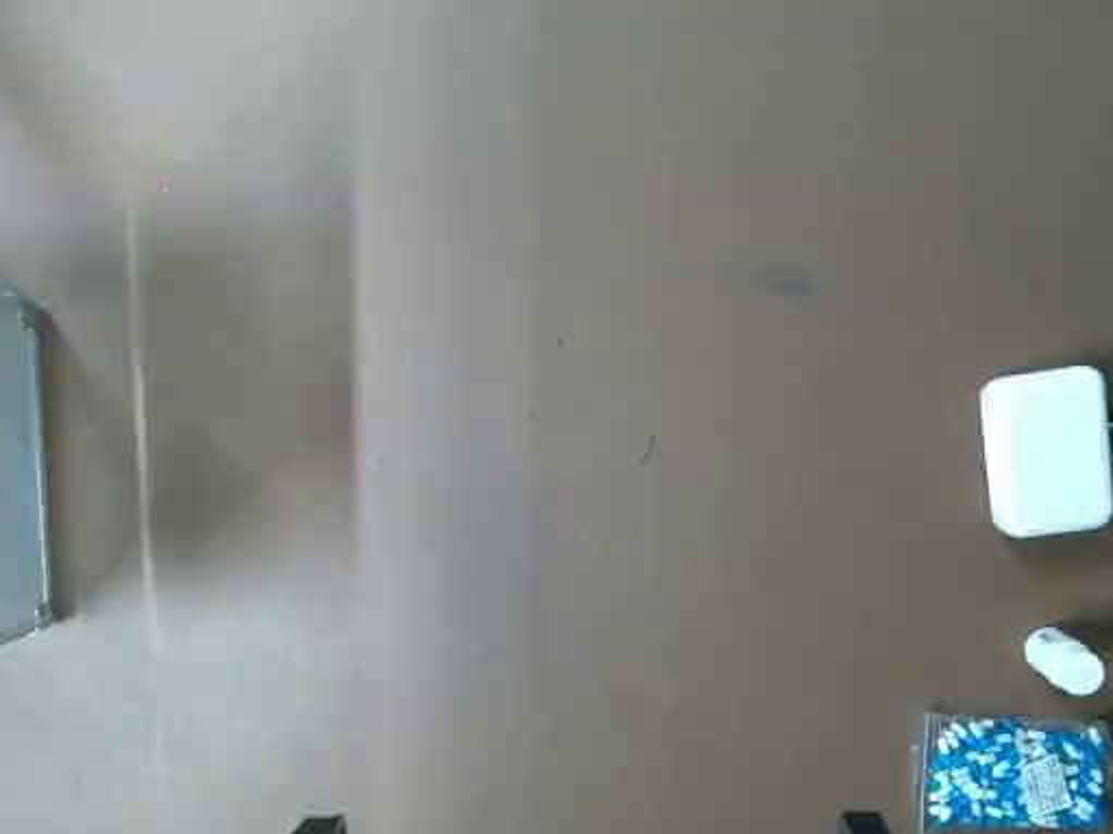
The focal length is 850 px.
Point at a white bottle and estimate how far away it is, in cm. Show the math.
Position in the image: (1059, 658)
Edge pixels: (1029, 639), (1102, 687)
Apparent size = √((1102 − 1029)² + (687 − 639)²) = 87 px
True size ≈ 5.7 cm
Distance = focal length × true size ÷ apparent size = 850 × 5.7 ÷ 87 = 55.7 cm
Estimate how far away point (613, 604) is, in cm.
61.4
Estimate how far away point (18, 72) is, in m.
0.59
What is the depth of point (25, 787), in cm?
66.6
